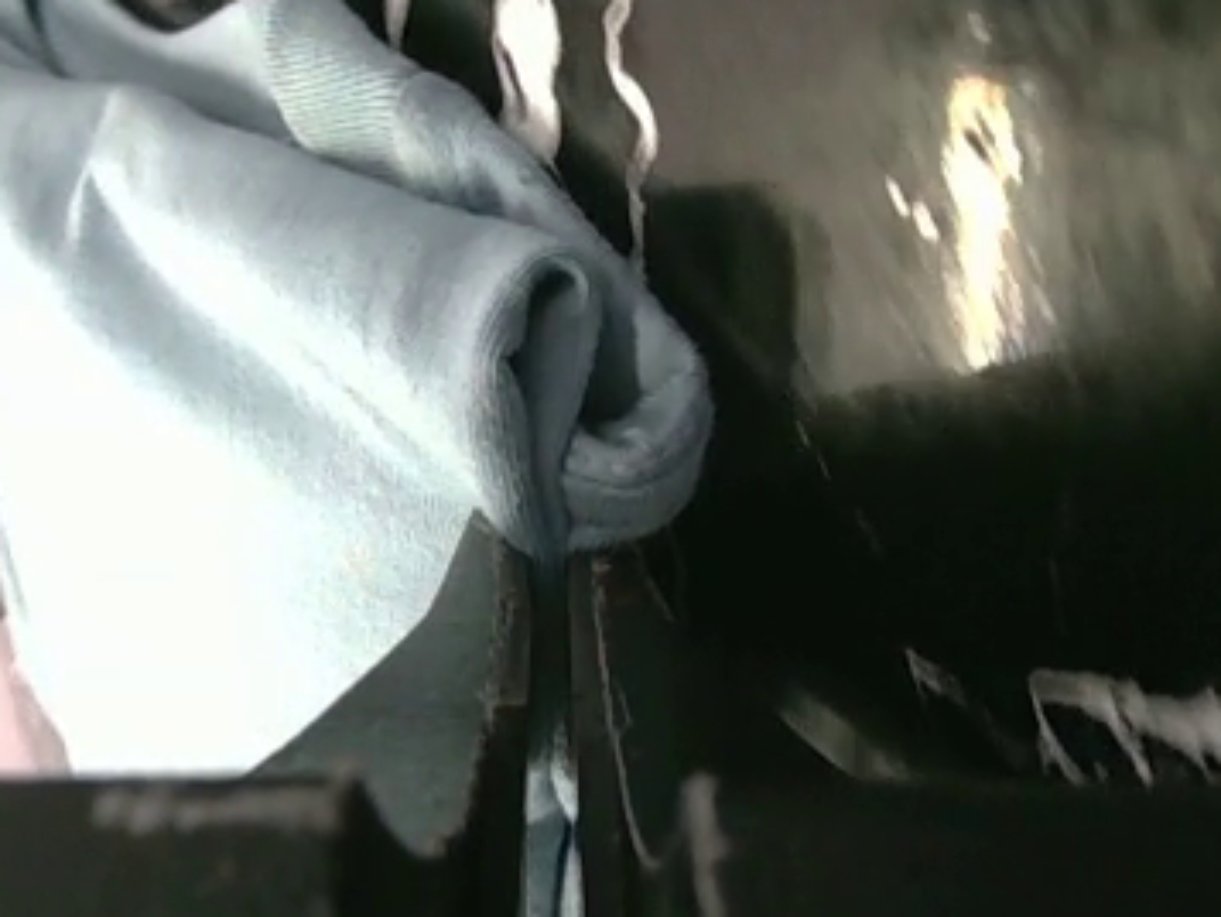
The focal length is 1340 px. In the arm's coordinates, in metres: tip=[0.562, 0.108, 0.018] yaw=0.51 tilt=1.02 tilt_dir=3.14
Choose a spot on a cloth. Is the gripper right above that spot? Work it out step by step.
Cloth: pixel (271, 313)
Going straight down, the gripper lands at: (593, 513)
Error right in the image ≈ -0.031 m
Error up in the image ≈ 0.020 m
Image right, in the arm's axes = (cos(yaw), sin(yaw)) = (cos(0.51), sin(0.51)) = (0.873, 0.488)
Image up, in the arm's axes = (-sin(yaw), cos(yaw)) = (-0.488, 0.873)
Move = error right * image right + error up * image up = -0.031 * (0.873, 0.488) + 0.020 * (-0.488, 0.873) = (-0.037, 0.002) m
New position = tip + move = (0.562, 0.108) + (-0.037, 0.002) = (0.525, 0.110) m
Length of the move = sqrt((-0.037)^2 + 0.002^2) = 0.037 m
Lined up (within 0.02 m)? 0.037 >= 0.02, so no
